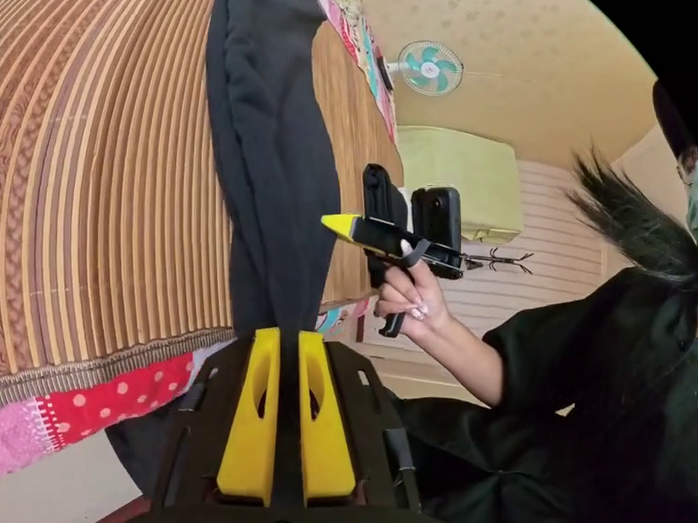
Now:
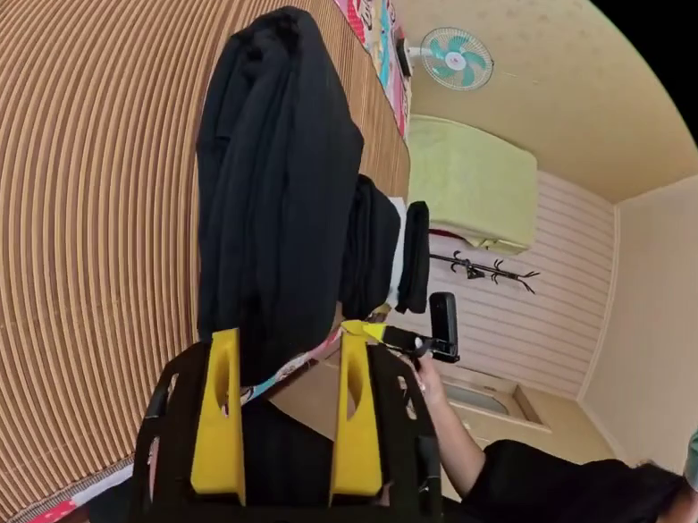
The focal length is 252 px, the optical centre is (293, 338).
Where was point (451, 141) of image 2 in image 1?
[435, 145]
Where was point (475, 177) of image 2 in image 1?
[460, 174]
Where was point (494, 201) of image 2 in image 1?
[481, 194]
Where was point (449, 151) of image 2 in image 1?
[435, 154]
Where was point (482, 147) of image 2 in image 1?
[463, 146]
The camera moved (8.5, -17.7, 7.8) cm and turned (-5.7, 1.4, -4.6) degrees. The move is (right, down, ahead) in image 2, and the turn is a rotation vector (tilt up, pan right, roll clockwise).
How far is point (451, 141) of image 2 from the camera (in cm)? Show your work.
Match in image 1: (435, 145)
Lens distortion: too large to triangulate
Depth ≈ 135.3 cm
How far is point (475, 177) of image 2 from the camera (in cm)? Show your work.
Match in image 1: (460, 174)
Lens distortion: too large to triangulate
Depth ≈ 140.1 cm
